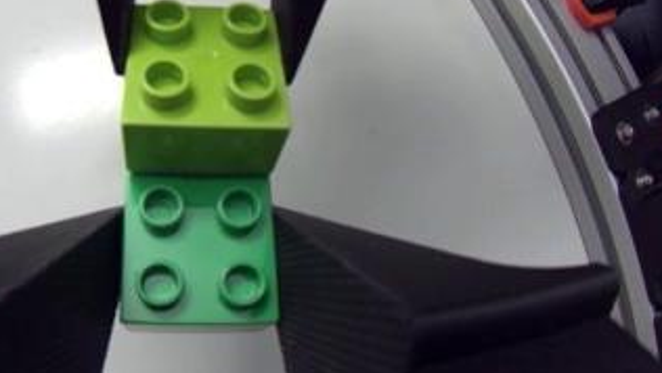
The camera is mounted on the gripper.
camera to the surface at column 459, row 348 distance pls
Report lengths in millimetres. 44 millimetres
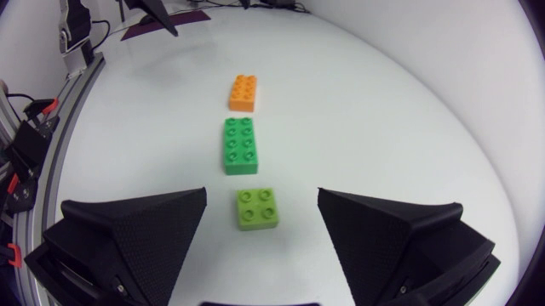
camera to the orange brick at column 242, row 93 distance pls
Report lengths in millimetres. 251 millimetres
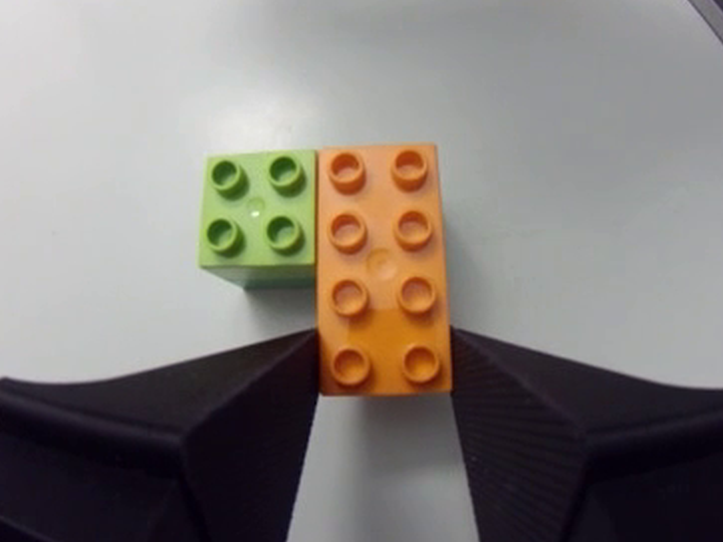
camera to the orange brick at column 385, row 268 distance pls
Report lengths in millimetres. 111 millimetres
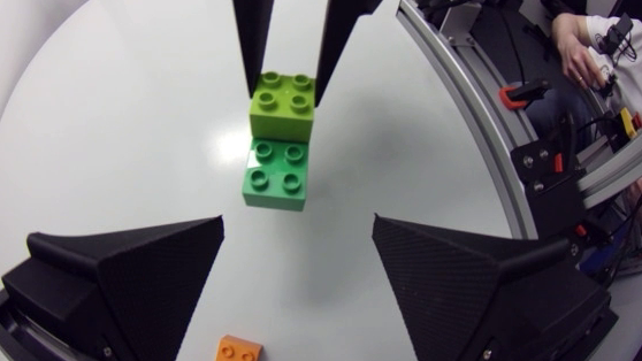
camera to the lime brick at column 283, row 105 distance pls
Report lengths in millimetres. 123 millimetres
